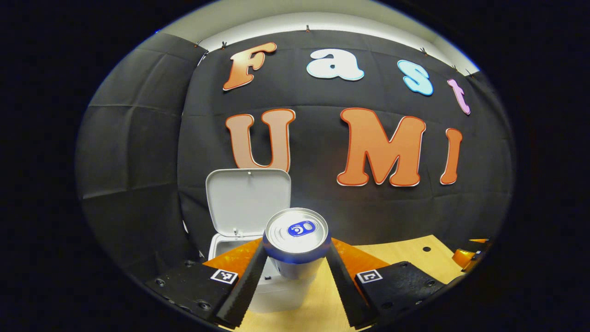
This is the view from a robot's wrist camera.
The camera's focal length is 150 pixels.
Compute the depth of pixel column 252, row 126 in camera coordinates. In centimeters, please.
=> 59.7
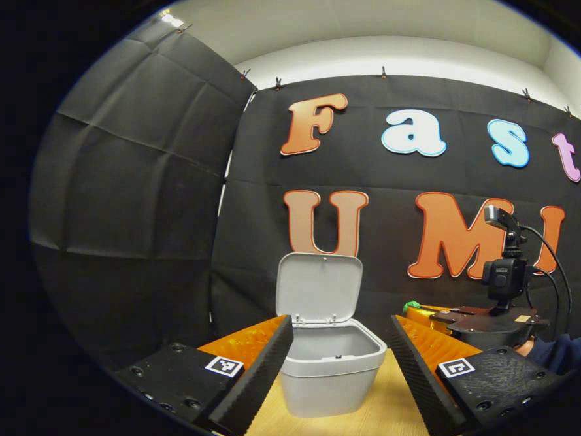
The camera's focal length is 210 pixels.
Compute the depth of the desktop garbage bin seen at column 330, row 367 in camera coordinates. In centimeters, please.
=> 29.9
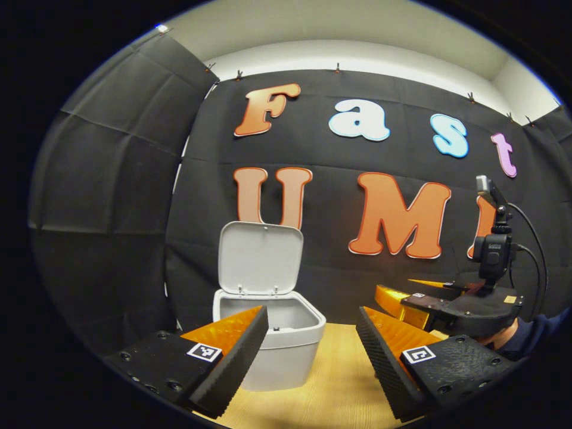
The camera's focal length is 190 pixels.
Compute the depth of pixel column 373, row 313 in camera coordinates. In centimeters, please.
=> 11.6
